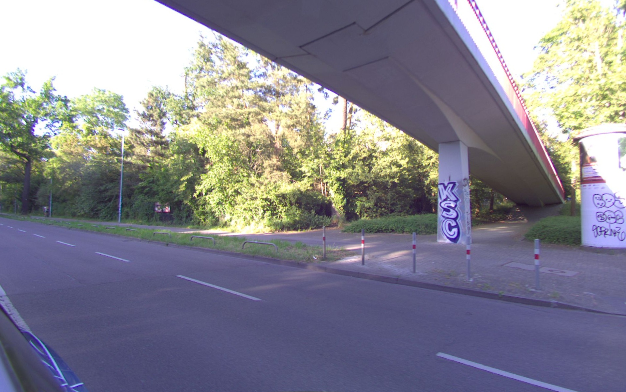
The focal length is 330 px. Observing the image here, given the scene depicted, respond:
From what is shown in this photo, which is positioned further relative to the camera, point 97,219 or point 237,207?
point 97,219

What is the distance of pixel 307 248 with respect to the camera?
11877mm

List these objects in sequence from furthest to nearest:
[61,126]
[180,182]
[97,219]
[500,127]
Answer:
[61,126] > [97,219] > [180,182] > [500,127]

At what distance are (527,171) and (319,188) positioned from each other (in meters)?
13.2

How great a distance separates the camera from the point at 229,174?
21.2m

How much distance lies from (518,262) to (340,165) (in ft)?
44.4

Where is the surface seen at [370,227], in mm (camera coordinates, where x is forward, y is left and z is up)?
(17408, -3324, -1690)

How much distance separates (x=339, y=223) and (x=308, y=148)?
16.5 feet

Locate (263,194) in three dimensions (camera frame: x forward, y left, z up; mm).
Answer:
(19696, 2688, 4)

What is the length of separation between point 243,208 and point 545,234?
48.6 feet

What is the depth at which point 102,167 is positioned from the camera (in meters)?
34.7

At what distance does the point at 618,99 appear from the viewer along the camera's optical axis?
14.0 m

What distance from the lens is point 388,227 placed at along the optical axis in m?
17.1

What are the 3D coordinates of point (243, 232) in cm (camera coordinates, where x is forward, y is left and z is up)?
(1922, 381, -217)

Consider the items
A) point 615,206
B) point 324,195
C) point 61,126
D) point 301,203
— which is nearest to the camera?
point 615,206

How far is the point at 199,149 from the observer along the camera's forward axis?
20.5 meters

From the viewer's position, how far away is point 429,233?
16.3 meters

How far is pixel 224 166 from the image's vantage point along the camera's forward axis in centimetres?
2045

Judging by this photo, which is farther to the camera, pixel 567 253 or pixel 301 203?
pixel 301 203

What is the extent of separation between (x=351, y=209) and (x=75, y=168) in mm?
35254

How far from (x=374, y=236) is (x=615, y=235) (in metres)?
8.89

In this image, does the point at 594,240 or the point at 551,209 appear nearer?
the point at 594,240

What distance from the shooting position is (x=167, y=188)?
25273 millimetres
